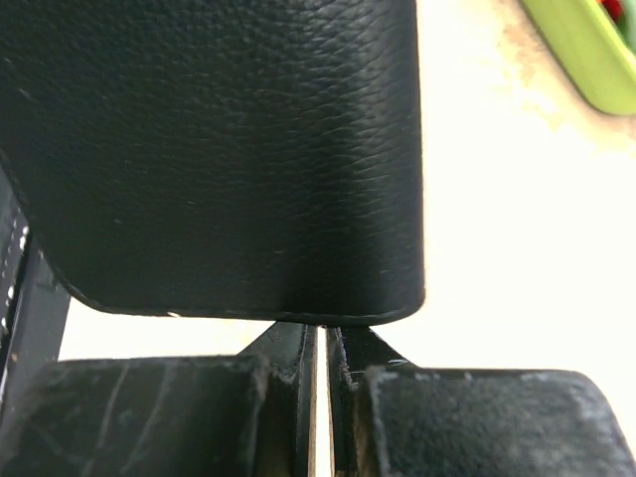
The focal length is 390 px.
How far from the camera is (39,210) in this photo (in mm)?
102

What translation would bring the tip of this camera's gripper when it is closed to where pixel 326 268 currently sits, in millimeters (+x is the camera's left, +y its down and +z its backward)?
(-2, -12, 52)

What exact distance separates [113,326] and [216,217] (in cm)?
28.1

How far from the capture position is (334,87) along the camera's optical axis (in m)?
0.082

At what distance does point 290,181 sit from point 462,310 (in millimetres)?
344

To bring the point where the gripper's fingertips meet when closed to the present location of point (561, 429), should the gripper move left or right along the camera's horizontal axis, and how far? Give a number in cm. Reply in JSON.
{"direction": "right", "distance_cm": 2.0}

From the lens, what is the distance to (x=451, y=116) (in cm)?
41.7

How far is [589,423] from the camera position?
3.1cm

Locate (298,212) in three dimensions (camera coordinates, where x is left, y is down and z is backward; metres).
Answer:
(0.006, -0.008, -0.093)

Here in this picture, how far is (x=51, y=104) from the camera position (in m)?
0.087

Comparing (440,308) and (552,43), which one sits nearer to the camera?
(440,308)

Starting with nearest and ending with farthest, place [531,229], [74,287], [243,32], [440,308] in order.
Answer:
[243,32], [74,287], [440,308], [531,229]

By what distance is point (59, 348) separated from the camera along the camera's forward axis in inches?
12.30

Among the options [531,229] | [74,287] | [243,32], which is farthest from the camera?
[531,229]

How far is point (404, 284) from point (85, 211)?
0.084 m

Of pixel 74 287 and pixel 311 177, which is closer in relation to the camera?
pixel 311 177

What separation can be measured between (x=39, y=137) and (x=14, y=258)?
287 mm

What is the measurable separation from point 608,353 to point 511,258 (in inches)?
6.10

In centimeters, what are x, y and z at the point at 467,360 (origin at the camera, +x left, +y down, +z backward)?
(-14.0, 11.5, -38.6)

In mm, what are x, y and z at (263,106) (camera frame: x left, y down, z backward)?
(14, -30, -85)

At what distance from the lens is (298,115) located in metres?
0.085

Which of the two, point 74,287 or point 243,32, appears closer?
point 243,32

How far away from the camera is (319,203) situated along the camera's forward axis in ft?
0.300

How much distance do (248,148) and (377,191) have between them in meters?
0.031

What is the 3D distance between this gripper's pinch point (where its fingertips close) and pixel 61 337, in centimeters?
27.6

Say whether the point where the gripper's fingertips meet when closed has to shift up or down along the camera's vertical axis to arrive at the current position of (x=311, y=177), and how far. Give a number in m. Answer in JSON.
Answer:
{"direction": "up", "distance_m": 0.033}

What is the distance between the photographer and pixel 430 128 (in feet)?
1.345
